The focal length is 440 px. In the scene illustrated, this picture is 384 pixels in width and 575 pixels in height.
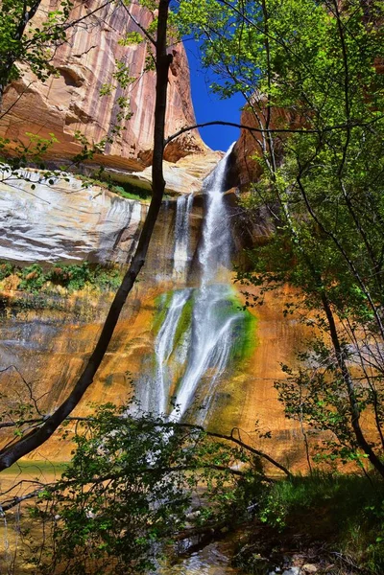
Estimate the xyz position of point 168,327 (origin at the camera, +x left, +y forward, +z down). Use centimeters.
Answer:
(94, 1777, 159)

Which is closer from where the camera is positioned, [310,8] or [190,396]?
[310,8]

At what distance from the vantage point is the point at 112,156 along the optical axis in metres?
24.4

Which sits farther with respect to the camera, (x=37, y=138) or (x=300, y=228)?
(x=300, y=228)

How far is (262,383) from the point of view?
534 inches

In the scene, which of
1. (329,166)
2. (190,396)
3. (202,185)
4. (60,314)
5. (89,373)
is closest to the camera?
(89,373)

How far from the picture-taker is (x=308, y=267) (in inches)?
248

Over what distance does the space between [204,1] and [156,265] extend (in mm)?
13968

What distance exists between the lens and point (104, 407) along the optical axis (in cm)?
585

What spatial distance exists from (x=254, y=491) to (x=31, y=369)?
11.8m

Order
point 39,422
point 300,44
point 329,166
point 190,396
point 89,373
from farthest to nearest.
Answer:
point 190,396 > point 300,44 > point 329,166 > point 39,422 > point 89,373

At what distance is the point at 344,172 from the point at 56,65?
20989mm

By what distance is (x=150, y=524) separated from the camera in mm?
4391

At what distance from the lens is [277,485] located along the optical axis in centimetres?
633

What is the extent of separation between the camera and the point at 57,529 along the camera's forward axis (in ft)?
15.0

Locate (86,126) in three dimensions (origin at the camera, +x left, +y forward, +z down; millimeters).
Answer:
(5391, 22797, -8296)

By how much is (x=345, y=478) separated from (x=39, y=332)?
13.5 m

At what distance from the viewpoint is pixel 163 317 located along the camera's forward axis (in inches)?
725

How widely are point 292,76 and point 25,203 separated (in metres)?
17.0

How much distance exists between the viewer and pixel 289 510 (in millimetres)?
5773

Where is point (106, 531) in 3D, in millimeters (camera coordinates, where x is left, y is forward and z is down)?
(810, 4191, 2304)

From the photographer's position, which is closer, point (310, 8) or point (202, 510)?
point (202, 510)

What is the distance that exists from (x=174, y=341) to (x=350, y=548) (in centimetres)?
1268
